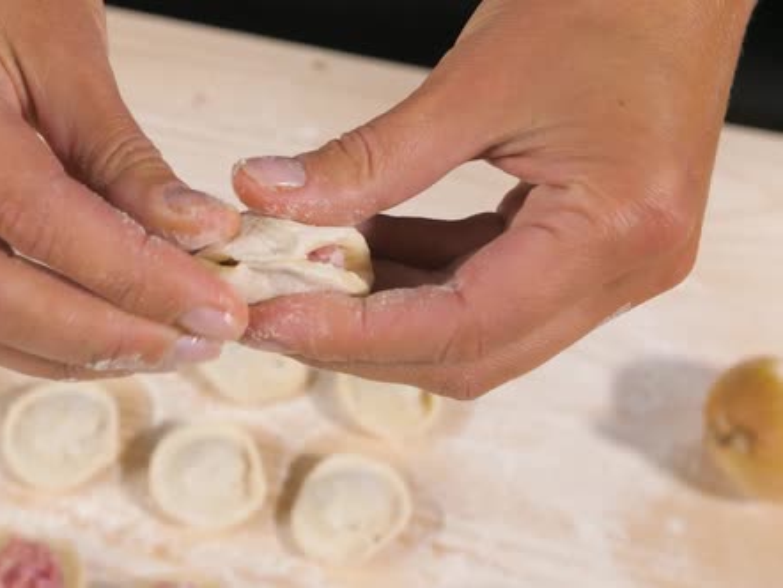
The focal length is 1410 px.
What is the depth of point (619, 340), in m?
0.480
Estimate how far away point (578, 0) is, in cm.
34.3
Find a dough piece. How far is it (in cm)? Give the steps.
Pixel: (291, 259)
Edge pixels: (197, 255), (371, 264)
Span in pixels = sqrt((371 - 197)**2 + (264 - 255)**2) = 174 px
Actual span ~ 4.2 cm
Distance = focal length * actual span / span in pixels = 1410 * 4.2 / 174 = 34.0 cm
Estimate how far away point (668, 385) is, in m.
0.473
